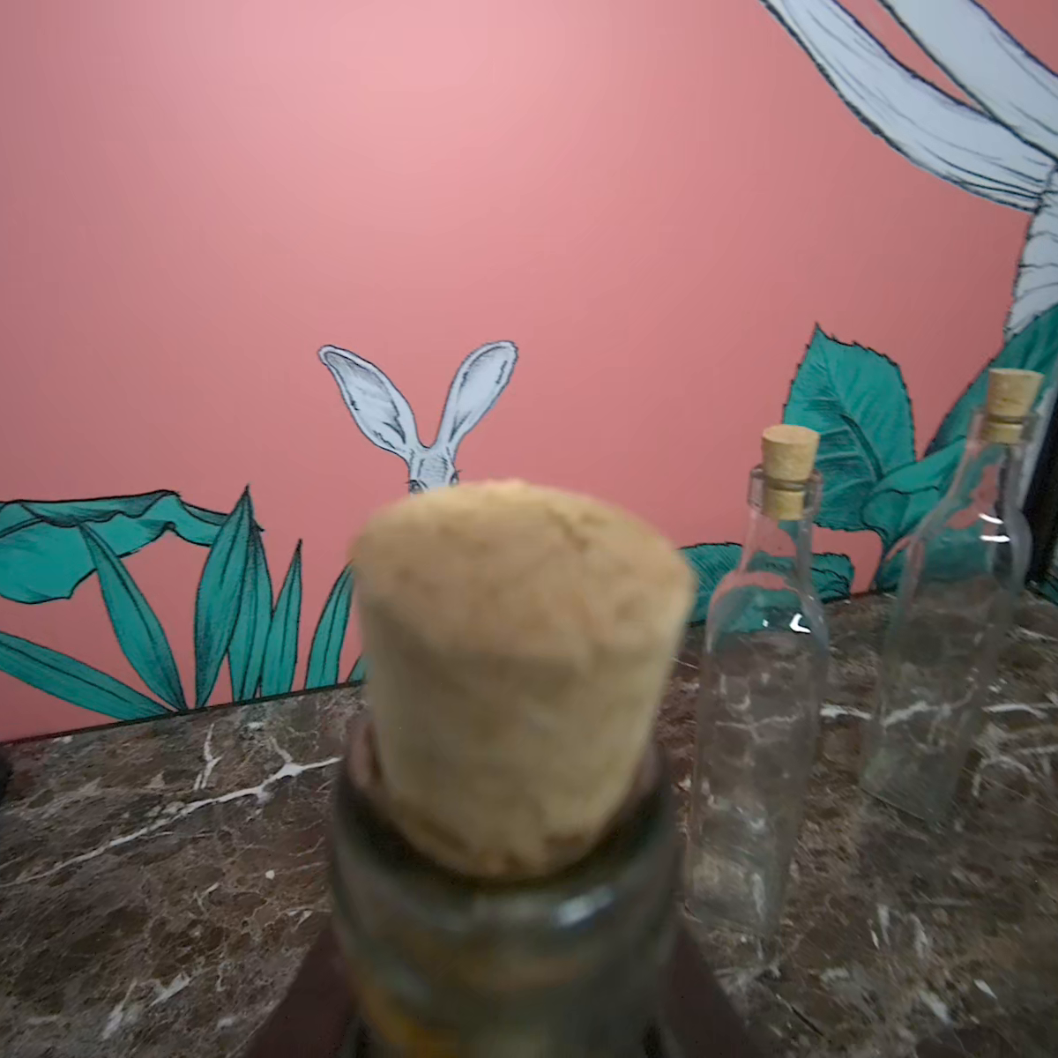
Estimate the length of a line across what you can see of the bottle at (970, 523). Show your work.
Real size ≈ 27.0 cm
Endpoints: (884, 800), (1019, 370)
Size in the image = sqrt((1019 - 884)^2 + (800 - 370)^2) = 451 px
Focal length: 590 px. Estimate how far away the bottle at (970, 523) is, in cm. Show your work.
Distance = focal length * real size / size in the image = 590 * 27.0 / 451 = 35.3 cm
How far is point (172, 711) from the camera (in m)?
0.566
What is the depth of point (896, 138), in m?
0.516
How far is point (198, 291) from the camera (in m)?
0.453
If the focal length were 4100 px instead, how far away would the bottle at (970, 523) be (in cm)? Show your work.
Distance = focal length * real size / size in the image = 4100 * 27.0 / 451 = 245.5 cm
